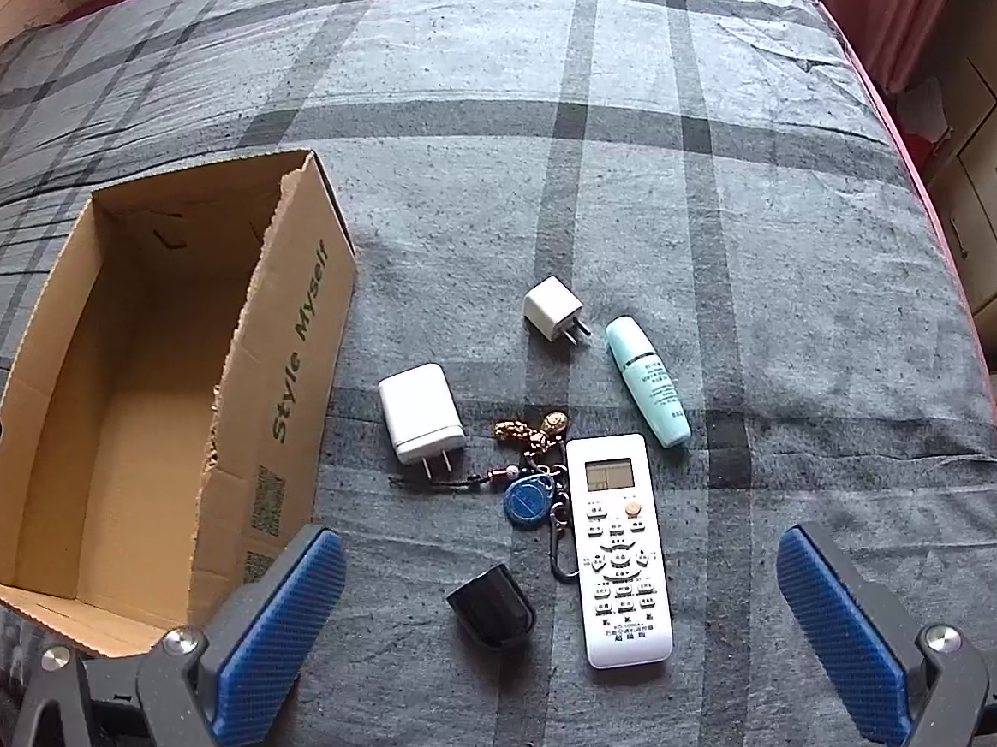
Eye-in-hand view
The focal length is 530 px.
With 12 o'clock as straight ahead, which is closer to the direction of the cardboard box seen at (153, 467) for a viewer at the camera looking where it looks: 3 o'clock or 9 o'clock?

9 o'clock

Does a rightward nudge carry the cardboard box seen at (153, 467) toward the centre or away from the centre of the image?

toward the centre

